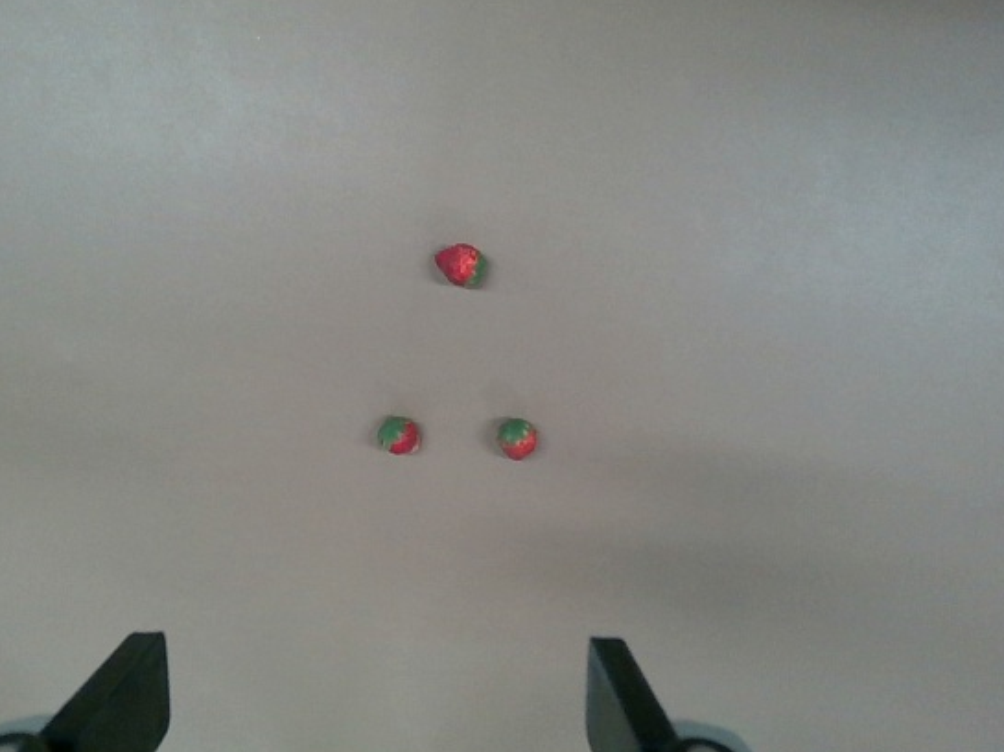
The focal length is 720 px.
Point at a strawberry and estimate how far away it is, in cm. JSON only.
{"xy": [461, 262], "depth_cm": 54.5}
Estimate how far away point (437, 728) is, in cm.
66.7
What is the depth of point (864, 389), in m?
0.580
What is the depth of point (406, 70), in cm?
53.9
